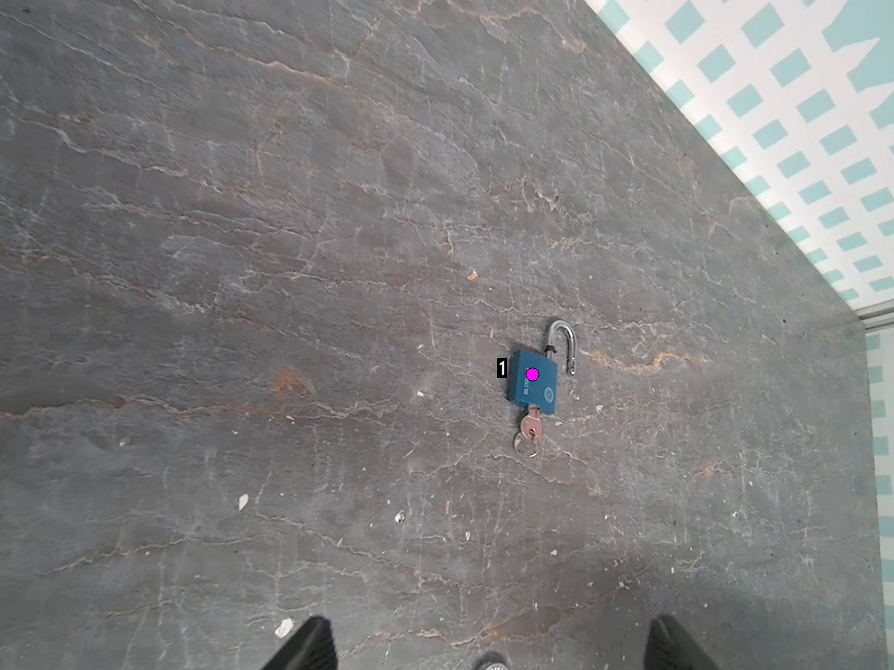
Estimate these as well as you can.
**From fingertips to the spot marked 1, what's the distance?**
Distance from the claw tips to the spot marked 1 is estimated at 0.226 m.

